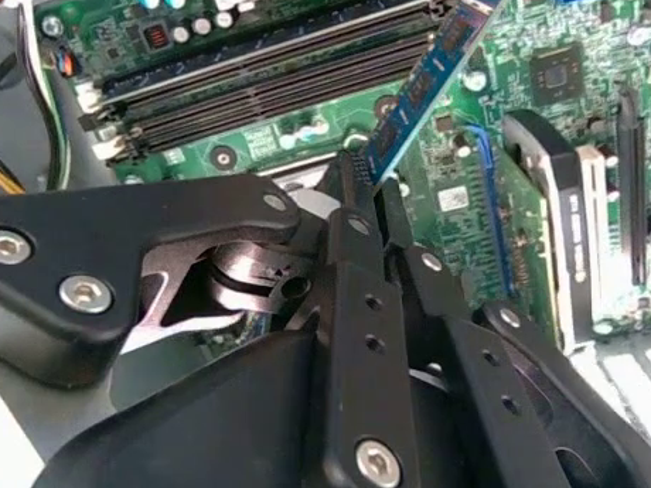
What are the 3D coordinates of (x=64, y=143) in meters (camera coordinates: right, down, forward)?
(-0.113, -0.043, 0.238)

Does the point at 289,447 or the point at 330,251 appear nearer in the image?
the point at 289,447

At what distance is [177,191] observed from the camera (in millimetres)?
101

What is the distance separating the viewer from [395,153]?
149 millimetres

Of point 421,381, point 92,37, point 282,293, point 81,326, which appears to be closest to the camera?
point 81,326

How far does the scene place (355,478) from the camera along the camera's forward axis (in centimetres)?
6.2

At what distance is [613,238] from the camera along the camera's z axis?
0.871ft

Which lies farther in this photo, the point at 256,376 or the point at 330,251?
the point at 330,251

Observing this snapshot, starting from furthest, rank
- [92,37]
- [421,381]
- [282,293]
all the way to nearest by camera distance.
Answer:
[92,37], [282,293], [421,381]

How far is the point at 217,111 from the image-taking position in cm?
23.3

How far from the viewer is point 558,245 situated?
19.5cm

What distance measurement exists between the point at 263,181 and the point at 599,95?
0.185 meters

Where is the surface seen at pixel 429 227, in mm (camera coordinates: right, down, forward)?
(50, -8, 273)

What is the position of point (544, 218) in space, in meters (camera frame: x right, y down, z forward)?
(0.073, -0.009, 0.189)

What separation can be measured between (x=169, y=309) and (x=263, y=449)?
1.74 inches

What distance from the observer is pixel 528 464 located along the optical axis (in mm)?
76

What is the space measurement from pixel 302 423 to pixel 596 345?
28.8 centimetres

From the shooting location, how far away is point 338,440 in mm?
65

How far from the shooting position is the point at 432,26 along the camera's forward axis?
220mm

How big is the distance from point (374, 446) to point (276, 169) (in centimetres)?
19.3

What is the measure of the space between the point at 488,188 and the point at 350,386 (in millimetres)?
197

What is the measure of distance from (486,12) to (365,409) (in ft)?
0.358

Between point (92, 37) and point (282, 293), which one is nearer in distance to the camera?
point (282, 293)
